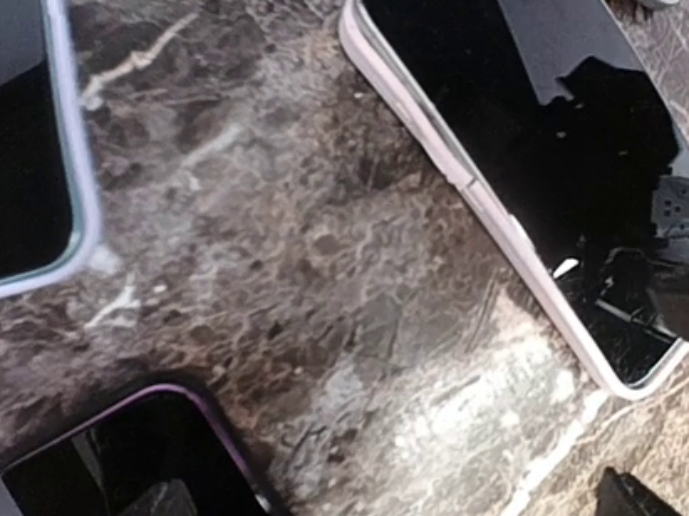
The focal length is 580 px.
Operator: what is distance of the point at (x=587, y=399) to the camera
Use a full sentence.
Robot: The camera is separated from the point at (x=587, y=399) by 16.7 cm.
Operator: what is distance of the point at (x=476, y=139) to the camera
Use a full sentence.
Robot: The camera is separated from the point at (x=476, y=139) by 14.5 cm.
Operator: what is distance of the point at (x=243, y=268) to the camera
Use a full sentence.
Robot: The camera is separated from the point at (x=243, y=268) by 14.7 cm.
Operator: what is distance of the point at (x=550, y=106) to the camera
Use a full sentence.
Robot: The camera is separated from the point at (x=550, y=106) by 14.9 cm.
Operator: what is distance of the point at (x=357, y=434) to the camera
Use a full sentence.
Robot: The camera is separated from the point at (x=357, y=434) by 15.1 cm.
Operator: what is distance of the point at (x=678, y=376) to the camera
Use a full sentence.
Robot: The camera is separated from the point at (x=678, y=376) by 17.5 cm.
